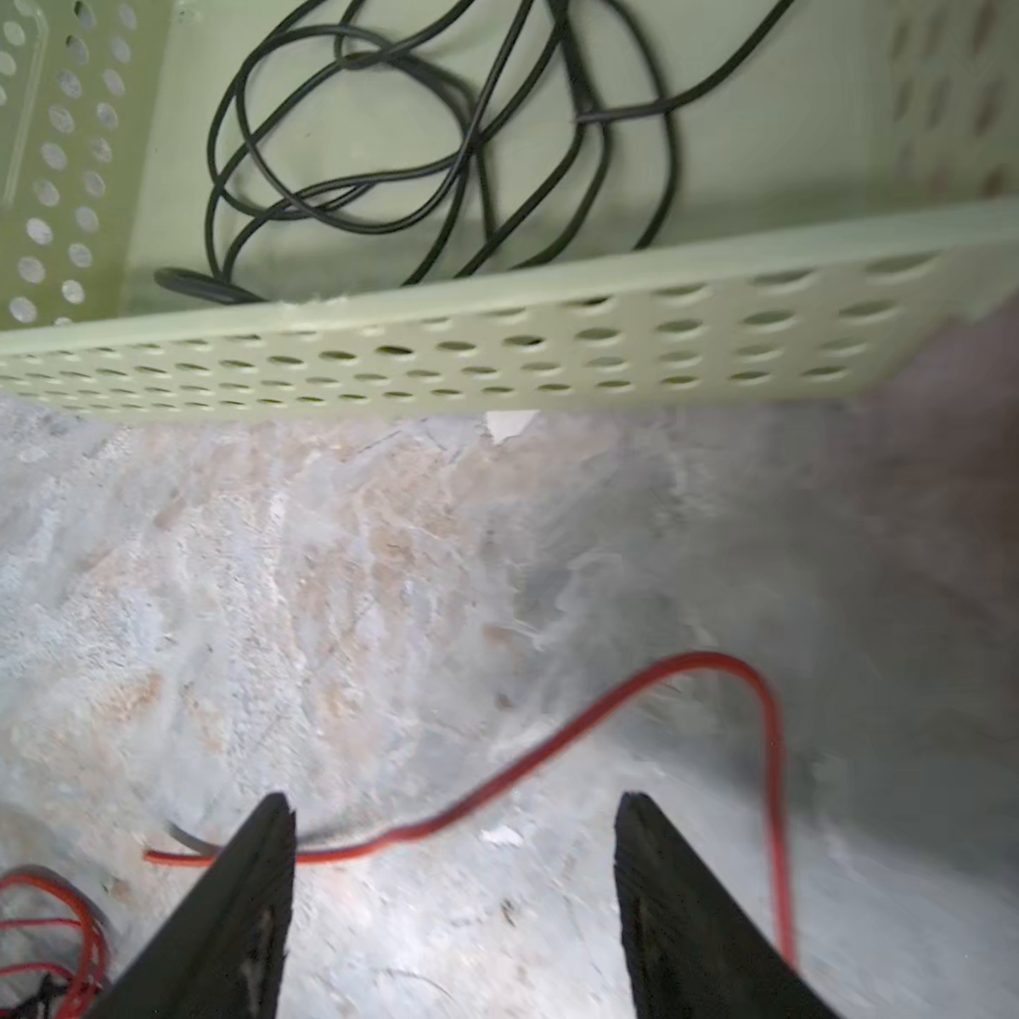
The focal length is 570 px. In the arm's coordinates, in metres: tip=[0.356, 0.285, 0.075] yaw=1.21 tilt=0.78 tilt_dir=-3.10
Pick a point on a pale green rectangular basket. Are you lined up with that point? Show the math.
Pale green rectangular basket: pixel (54, 199)
Where the gripper would land if it went straight down: (538, 761)
Error right in the picture ≈ -0.175 m
Error up in the picture ≈ 0.186 m
Picture right, in the arm's axes = (cos(yaw), sin(yaw)) = (cos(1.21), sin(1.21)) = (0.353, 0.936)
Picture up, in the arm's axes = (-sin(yaw), cos(yaw)) = (-0.936, 0.353)
Move = error right × picture right + error up × picture up = -0.175 × (0.353, 0.936) + 0.186 × (-0.936, 0.353) = (-0.236, -0.098) m
Goal = tip + move = (0.356, 0.285) + (-0.236, -0.098) = (0.120, 0.187) m
Distance to move = √((-0.236)² + (-0.098)²) = 0.256 m
Lined up (within 0.02 m)? 0.256 ≥ 0.02, so no
